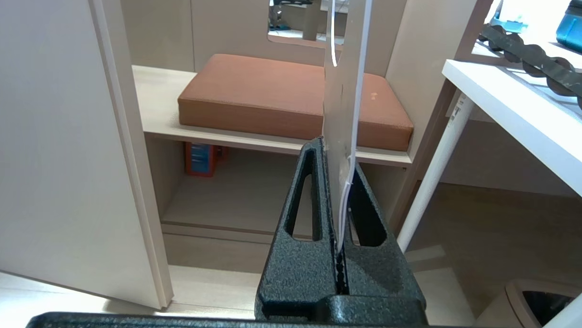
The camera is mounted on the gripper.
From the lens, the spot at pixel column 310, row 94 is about 100.7 centimeters away.
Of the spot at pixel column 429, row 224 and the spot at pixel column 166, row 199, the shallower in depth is the spot at pixel column 166, row 199.
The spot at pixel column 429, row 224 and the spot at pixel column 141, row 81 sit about 129.7 centimeters from each other.
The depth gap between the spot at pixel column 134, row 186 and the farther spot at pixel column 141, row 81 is 50.9 centimeters.
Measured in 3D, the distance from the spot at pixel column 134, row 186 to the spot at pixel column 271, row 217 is 61.5 centimeters.
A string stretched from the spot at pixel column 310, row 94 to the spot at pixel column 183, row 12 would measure 59.6 centimeters.
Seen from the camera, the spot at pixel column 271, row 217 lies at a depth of 117.7 centimeters.
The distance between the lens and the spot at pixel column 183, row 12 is 115.8 centimeters.
